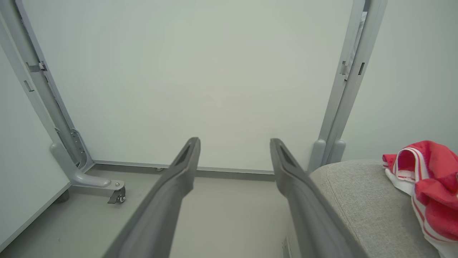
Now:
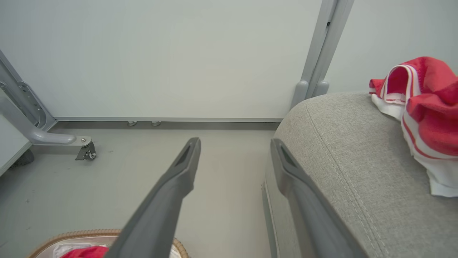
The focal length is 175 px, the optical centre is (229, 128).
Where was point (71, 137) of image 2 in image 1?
[107, 180]
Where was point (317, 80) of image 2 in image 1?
[334, 139]
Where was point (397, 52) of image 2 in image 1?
[409, 116]
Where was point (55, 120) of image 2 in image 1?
[93, 162]
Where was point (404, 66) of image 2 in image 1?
[410, 150]
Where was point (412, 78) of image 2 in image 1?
[418, 161]
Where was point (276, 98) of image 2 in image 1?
[295, 154]
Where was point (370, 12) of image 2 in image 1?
[378, 84]
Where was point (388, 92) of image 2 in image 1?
[399, 169]
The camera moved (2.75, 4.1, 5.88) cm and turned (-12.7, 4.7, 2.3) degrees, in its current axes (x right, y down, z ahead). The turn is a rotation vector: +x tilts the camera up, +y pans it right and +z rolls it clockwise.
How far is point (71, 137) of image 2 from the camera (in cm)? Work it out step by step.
In image 1: (107, 180)
Lens distortion: too large to triangulate
Depth by eye: about 54.1 cm
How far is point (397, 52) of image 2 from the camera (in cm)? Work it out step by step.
In image 1: (409, 116)
Lens distortion: too large to triangulate
Depth by eye: about 47.1 cm
